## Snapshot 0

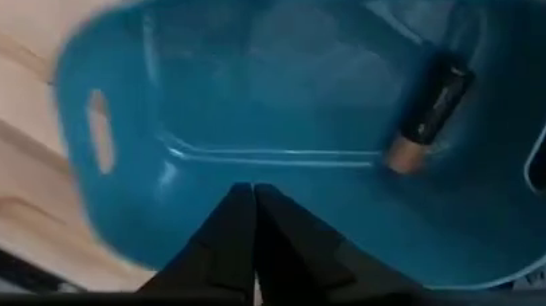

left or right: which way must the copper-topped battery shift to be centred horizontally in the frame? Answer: left
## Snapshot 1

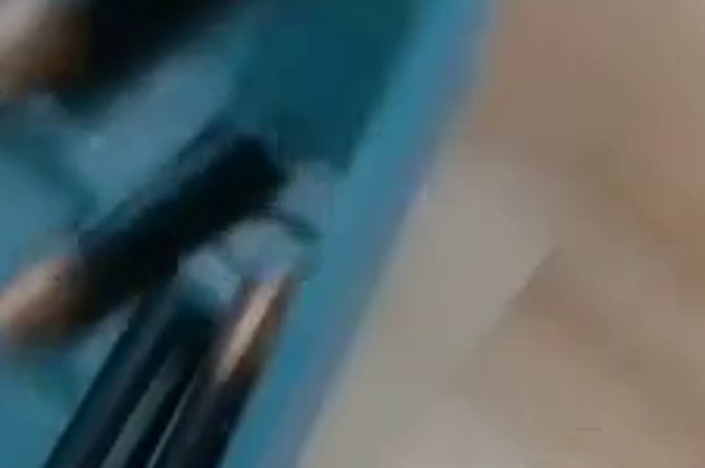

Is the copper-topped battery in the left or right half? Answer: left
